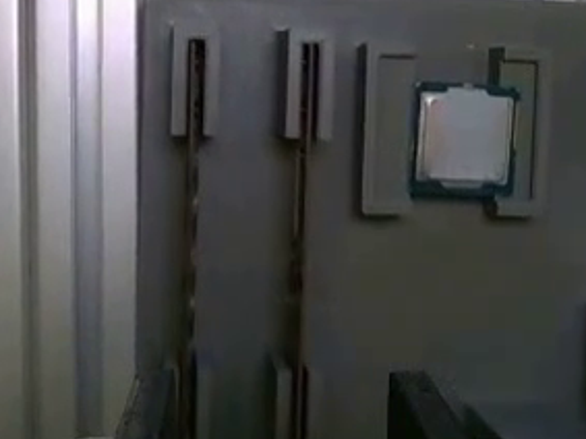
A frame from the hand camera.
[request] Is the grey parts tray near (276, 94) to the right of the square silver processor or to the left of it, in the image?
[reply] left
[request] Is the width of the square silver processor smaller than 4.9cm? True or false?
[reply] True.
